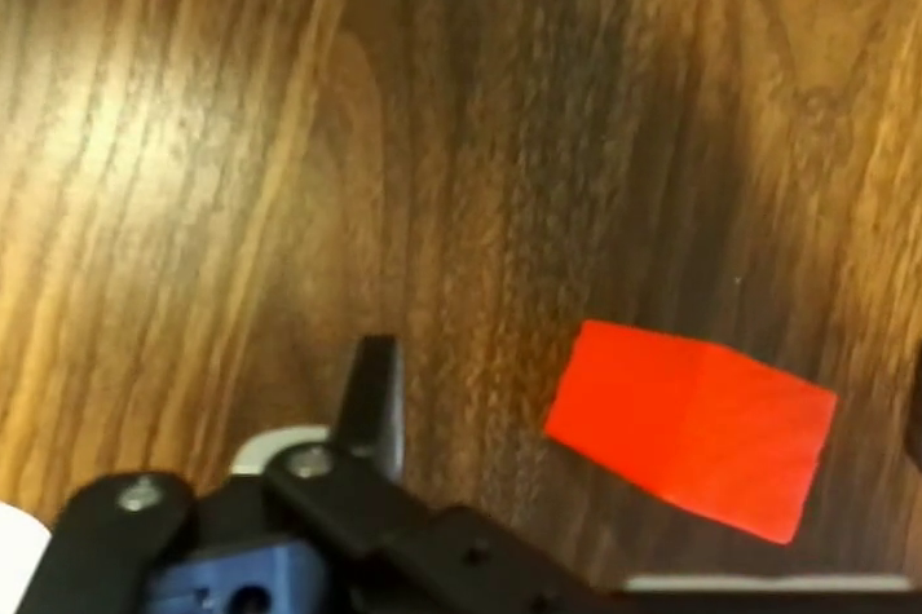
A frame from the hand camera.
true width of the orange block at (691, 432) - 29 mm
